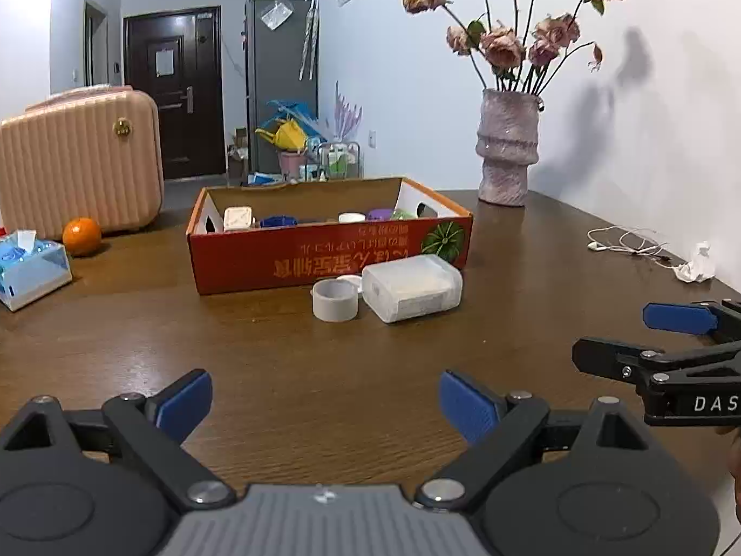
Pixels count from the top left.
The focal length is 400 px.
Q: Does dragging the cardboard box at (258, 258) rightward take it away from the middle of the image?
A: no
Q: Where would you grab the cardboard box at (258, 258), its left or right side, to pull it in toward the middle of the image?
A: right
